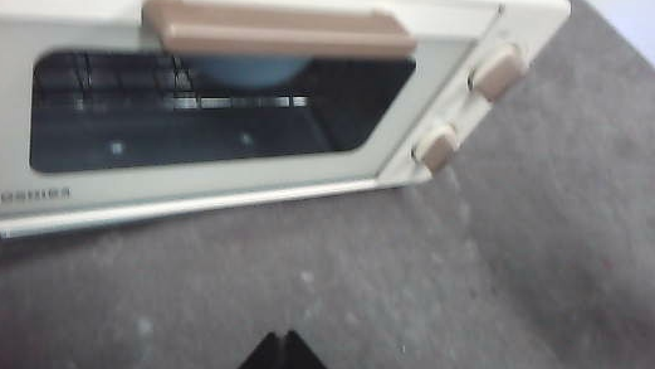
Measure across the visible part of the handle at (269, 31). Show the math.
Real size ~ 13.4 cm
Edges: (145, 21), (415, 43)
Size in the image = sqrt((415 - 145)**2 + (43 - 21)**2) = 271 px
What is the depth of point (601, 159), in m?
0.69
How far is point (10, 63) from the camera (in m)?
0.24
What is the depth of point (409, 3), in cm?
30.5
